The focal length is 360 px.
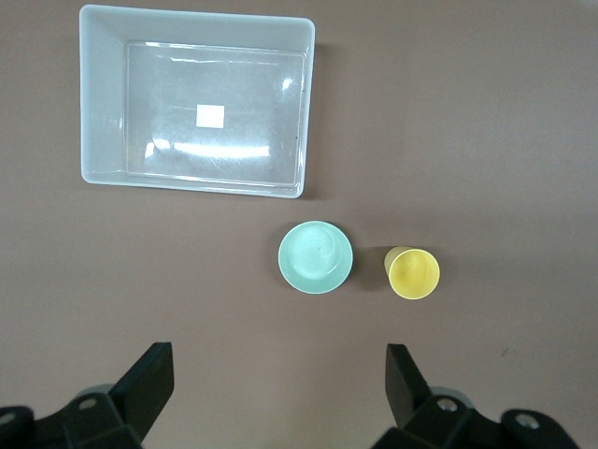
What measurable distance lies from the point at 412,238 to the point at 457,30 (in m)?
0.340

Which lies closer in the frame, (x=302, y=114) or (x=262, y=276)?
(x=302, y=114)

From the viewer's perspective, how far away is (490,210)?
1.991 ft

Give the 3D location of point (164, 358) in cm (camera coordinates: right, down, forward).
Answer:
(-5.5, 5.2, 14.4)

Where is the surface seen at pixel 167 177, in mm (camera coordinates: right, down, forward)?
(-227, -87, 612)

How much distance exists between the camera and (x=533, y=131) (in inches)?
23.11

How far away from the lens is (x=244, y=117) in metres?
0.594

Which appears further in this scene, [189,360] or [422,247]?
[189,360]

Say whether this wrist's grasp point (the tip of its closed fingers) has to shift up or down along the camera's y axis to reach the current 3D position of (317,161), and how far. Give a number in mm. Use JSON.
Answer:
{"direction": "up", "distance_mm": 174}

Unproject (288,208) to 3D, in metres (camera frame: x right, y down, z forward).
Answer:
(-0.023, -0.035, 0.616)

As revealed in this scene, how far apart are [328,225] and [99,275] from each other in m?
0.415

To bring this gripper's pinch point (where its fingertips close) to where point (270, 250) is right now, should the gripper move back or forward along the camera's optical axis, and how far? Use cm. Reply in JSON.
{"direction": "forward", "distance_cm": 46.3}

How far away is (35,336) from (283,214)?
1.675ft

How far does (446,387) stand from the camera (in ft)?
2.149

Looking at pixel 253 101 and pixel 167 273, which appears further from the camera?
pixel 167 273

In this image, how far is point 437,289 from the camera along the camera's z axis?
630 millimetres

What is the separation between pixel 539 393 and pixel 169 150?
0.785m

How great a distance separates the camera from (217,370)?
0.662m

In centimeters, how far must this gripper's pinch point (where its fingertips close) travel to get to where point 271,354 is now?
51.9

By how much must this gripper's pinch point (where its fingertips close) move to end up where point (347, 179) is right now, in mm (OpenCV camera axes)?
(86, -145, 442)

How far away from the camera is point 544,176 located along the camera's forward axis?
59.7 cm

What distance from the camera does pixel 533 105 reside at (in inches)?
22.88

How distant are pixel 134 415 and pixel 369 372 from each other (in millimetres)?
600

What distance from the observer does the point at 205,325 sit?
0.650 meters

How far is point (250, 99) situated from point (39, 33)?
359mm
